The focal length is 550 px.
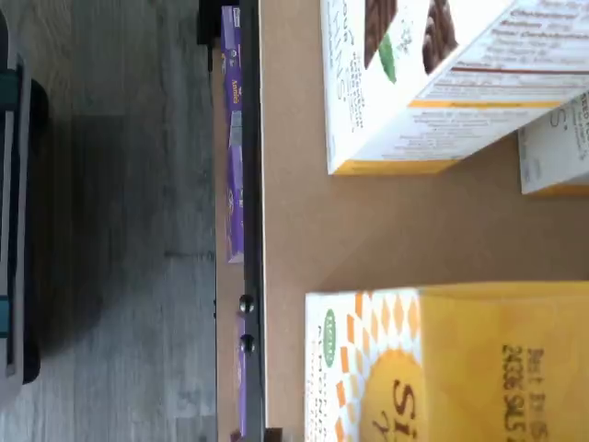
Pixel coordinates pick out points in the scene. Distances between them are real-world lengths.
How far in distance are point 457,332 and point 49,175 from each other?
938mm

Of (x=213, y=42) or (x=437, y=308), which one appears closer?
(x=437, y=308)

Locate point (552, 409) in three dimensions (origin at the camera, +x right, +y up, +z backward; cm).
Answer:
(5.0, -3.5, -11.1)

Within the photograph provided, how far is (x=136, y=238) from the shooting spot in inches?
36.95

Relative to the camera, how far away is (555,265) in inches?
10.40

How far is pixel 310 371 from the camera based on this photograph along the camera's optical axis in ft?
0.734

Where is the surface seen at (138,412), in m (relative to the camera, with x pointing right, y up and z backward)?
(-0.265, -0.294, -0.903)

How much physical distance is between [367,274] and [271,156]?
2.71 inches

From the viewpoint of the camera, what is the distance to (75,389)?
893 mm

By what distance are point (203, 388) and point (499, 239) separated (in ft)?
2.480

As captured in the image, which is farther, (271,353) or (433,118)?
(271,353)

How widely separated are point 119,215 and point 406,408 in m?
0.886

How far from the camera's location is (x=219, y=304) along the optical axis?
0.893m

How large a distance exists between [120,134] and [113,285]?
0.258 metres

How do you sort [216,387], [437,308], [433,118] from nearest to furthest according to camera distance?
1. [437,308]
2. [433,118]
3. [216,387]

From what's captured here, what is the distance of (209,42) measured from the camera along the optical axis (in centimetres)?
96.1

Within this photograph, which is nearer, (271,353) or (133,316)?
(271,353)

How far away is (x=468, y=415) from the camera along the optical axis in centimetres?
10.9

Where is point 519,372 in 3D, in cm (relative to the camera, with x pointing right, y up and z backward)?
(4.3, -2.8, -11.0)

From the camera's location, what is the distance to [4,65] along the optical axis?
0.621m

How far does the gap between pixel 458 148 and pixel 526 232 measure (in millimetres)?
75

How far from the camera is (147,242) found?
3.087 feet

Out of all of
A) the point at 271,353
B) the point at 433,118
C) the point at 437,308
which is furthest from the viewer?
the point at 271,353
